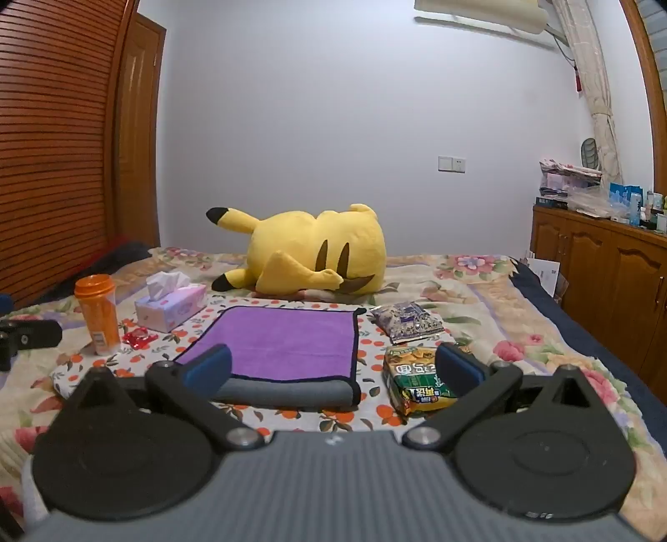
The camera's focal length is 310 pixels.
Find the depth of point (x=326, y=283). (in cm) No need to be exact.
77 cm from the camera.
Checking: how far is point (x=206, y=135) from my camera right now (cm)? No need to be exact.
Depth: 181 cm.
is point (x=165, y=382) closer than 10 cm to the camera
Yes
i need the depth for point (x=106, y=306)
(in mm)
Maybe 424 mm.
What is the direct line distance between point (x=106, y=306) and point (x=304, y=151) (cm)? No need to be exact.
It comes to 159 cm.
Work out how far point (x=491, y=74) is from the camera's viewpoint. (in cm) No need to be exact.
It's about 151 cm away.
